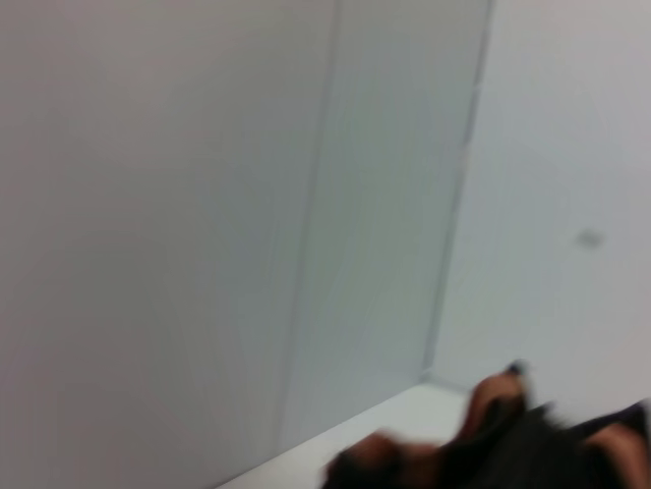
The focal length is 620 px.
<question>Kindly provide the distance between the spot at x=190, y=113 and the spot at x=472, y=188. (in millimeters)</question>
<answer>525 millimeters.</answer>
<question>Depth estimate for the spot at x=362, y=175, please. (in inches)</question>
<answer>26.7 inches.</answer>
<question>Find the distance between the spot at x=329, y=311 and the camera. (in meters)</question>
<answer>0.677 meters.</answer>
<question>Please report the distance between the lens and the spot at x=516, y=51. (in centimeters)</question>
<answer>83.7 centimeters.</answer>
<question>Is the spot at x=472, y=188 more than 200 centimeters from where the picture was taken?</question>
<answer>No.</answer>
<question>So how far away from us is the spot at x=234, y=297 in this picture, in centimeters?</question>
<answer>54.6 centimeters.</answer>
